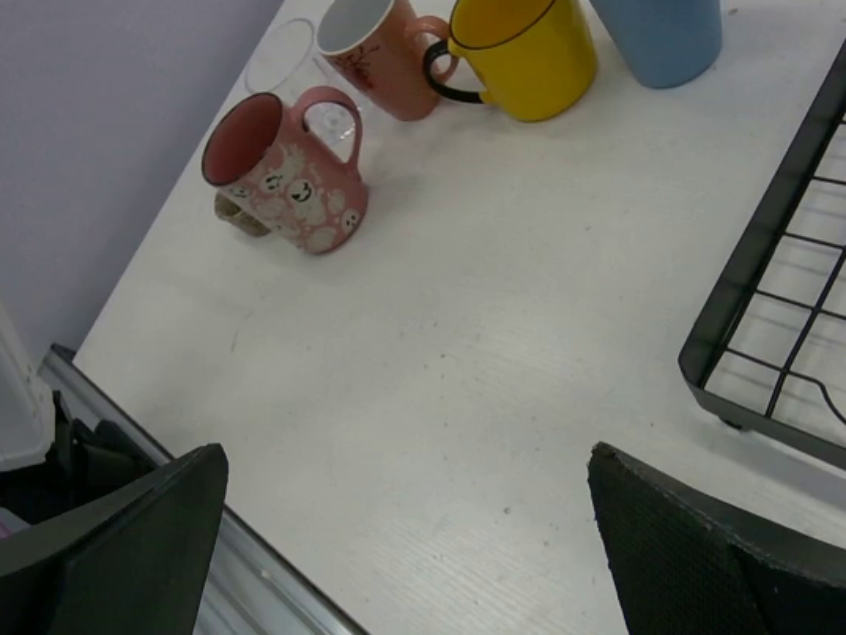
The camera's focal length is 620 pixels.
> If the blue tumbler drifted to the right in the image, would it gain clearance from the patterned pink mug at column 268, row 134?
yes
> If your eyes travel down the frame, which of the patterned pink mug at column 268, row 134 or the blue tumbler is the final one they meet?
the patterned pink mug
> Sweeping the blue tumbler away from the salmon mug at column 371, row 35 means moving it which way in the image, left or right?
right
